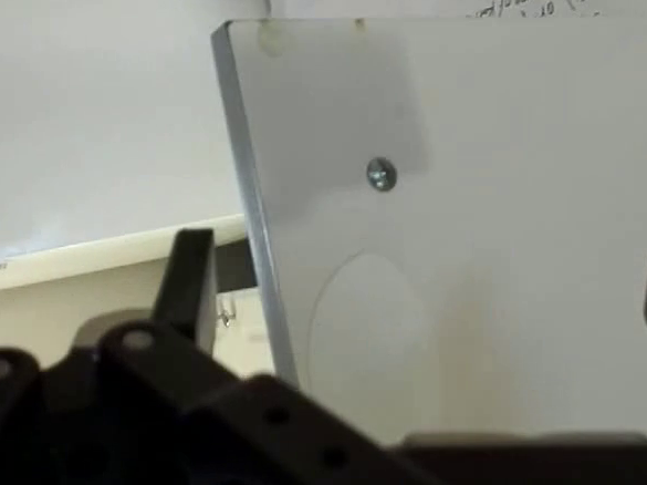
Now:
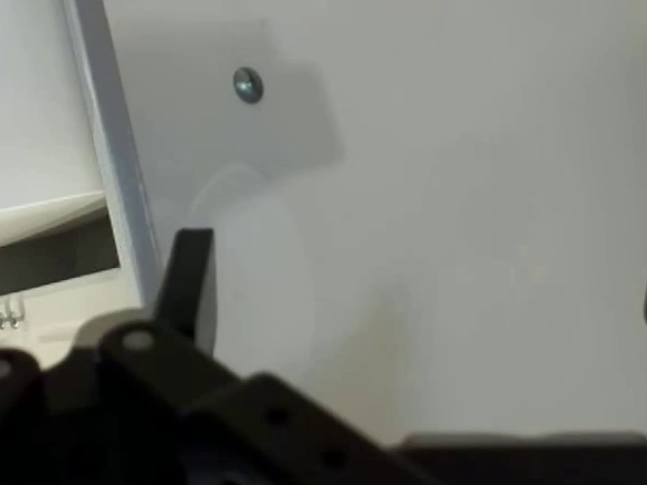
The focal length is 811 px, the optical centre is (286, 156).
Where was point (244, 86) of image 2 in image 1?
[378, 176]
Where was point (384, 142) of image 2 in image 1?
[524, 220]
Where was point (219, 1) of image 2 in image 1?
[355, 97]
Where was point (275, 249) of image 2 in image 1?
[404, 331]
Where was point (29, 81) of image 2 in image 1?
hidden
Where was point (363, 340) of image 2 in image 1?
[493, 419]
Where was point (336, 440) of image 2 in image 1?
on the gripper
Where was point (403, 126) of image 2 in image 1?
[546, 202]
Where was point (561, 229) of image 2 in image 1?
out of view
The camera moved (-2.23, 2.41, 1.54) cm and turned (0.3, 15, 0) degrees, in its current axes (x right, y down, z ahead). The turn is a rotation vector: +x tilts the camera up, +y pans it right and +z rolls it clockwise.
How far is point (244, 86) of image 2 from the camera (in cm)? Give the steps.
Match in image 1: (378, 176)
Lens distortion: small
Corrected for the turn = (378, 176) rotated by (-0.3, -15, 0) degrees = (164, 180)
Shift in y = 180 - 86 = 94 px
Pixels from centre = 180 - 156 = 24 px
Depth = (focal length × move down - pixels from centre × move ahead) / shift = (811 × 2.41 - 24 × 1.54) / 94 = (1954.51 - 36.96) / 94 = 1917.55 / 94 = 20.4 cm
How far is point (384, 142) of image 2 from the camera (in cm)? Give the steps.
Match in image 1: (524, 220)
Lens distortion: small
Corrected for the turn = (524, 220) rotated by (-0.3, -15, 0) degrees = (305, 222)
Shift in y = 222 - 142 = 80 px
Pixels from centre = 222 - 156 = 66 px
Depth = (focal length × move down - pixels from centre × move ahead) / shift = (811 × 2.41 - 66 × 1.54) / 80 = (1954.51 - 101.64) / 80 = 1852.87 / 80 = 23.2 cm
